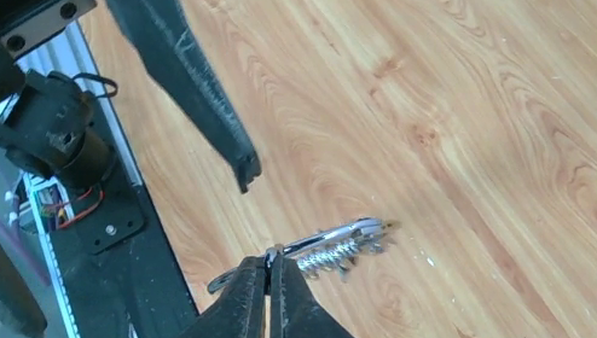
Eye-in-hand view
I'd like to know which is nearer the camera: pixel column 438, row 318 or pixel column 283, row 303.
pixel column 283, row 303
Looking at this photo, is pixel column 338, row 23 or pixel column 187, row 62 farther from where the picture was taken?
pixel column 338, row 23
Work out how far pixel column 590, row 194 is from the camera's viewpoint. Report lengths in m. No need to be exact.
0.47 m
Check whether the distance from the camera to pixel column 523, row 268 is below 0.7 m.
yep
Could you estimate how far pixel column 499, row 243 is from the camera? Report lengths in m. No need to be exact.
0.46 m
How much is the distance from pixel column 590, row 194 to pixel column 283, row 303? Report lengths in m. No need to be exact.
0.44 m
